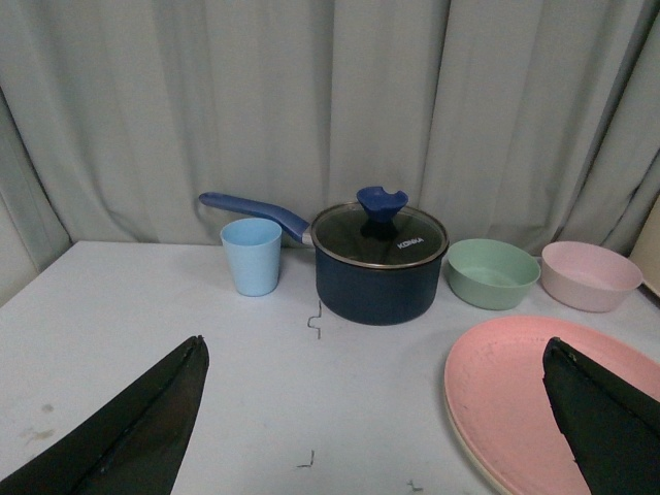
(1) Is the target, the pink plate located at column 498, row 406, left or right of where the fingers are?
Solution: Right.
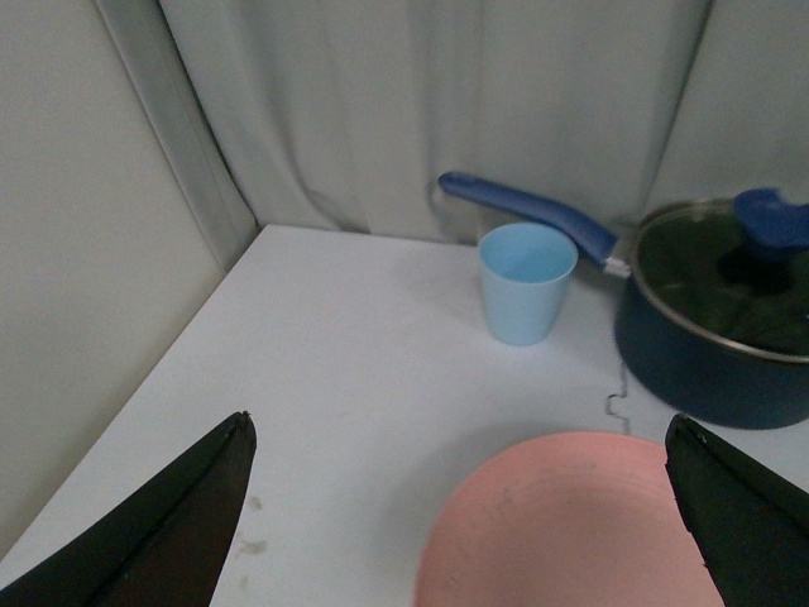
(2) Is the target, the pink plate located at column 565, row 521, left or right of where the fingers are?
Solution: Right.
